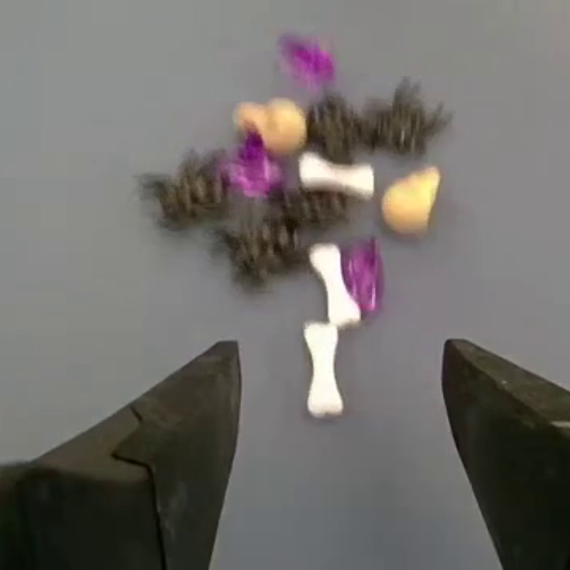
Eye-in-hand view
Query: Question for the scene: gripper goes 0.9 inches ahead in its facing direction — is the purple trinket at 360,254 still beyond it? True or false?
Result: True
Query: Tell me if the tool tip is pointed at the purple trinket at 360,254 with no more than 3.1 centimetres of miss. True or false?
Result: True
